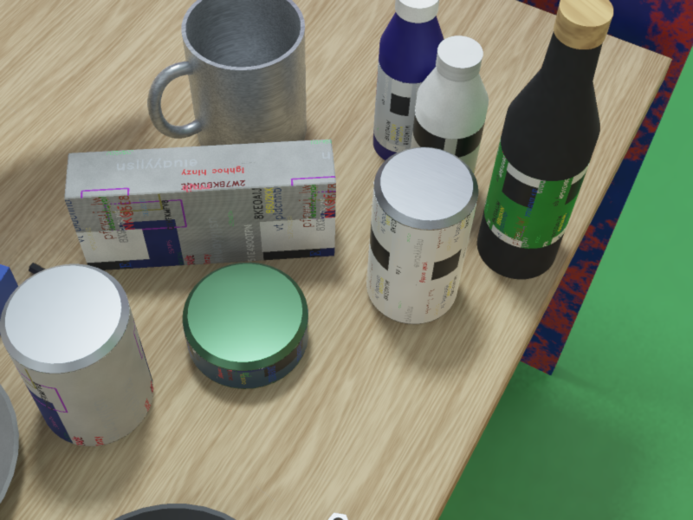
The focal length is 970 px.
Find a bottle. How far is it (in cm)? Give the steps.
Location: (453, 102)
Opposite edges: (418, 94), (486, 108)
Apparent size = sqrt((486 - 418)^2 + (108 - 94)^2) = 69 px
Real size ≈ 4.8 cm
Depth = focal length * real size / apparent size = 970 * 4.8 / 69 = 67.5 cm
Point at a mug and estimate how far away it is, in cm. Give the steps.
Location: (241, 91)
Opposite edges: (159, 73), (305, 73)
Apparent size = 305 - 159 = 146 px
Real size ≈ 10.6 cm
Depth = focal length * real size / apparent size = 970 * 10.6 / 146 = 70.4 cm
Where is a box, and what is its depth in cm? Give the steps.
Location: (203, 204)
Opposite edges: (69, 212), (336, 198)
Apparent size = sqrt((336 - 69)^2 + (212 - 198)^2) = 267 px
Real size ≈ 17.9 cm
Depth = focal length * real size / apparent size = 970 * 17.9 / 267 = 65.0 cm
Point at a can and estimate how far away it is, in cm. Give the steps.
Location: (79, 353)
Opposite edges: (25, 382), (135, 327)
Apparent size = sqrt((135 - 25)^2 + (382 - 327)^2) = 123 px
Real size ≈ 7.1 cm
Depth = focal length * real size / apparent size = 970 * 7.1 / 123 = 56.0 cm
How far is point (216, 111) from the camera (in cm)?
71.8
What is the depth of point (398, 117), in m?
0.729
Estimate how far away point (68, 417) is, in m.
0.593
